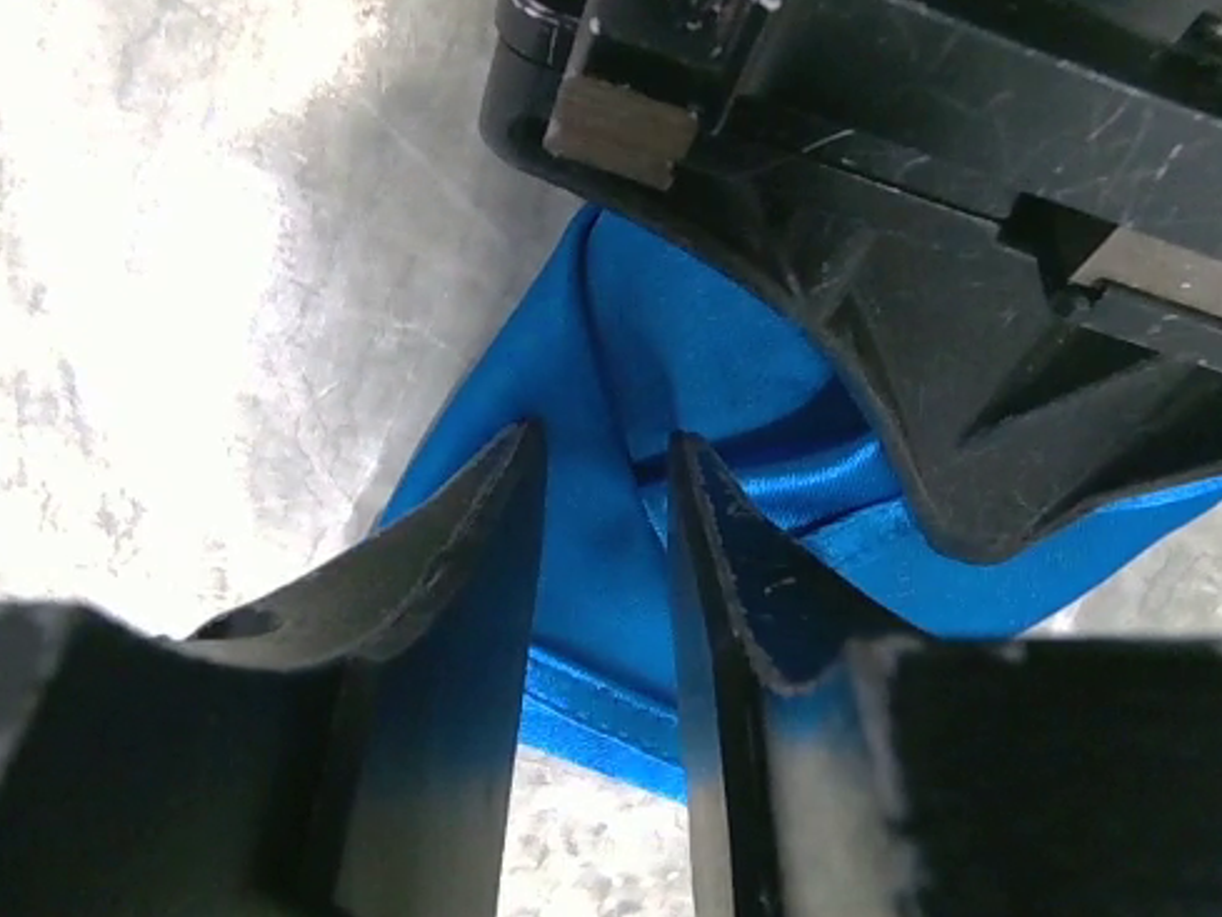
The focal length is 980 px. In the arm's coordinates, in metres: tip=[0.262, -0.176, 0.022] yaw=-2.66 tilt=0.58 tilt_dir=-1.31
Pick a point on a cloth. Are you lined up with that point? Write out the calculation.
Cloth: pixel (628, 346)
Going straight down, the gripper lands at: (600, 430)
Gap right in the image ~ 0.005 m
Gap up in the image ~ 0.013 m
Image right, in the arm's axes = (cos(yaw), sin(yaw)) = (cos(-2.66), sin(-2.66)) = (-0.886, -0.463)
Image up, in the arm's axes = (-sin(yaw), cos(yaw)) = (0.463, -0.886)
Move = gap right * image right + gap up * image up = 0.005 * (-0.886, -0.463) + 0.013 * (0.463, -0.886) = (0.002, -0.014) m
Goal = tip + move = (0.262, -0.176) + (0.002, -0.014) = (0.264, -0.190) m
Length of the move = sqrt(0.002**2 + (-0.014)**2) = 0.014 m
Lined up (within 0.02 m)? 0.014 < 0.02, so yes
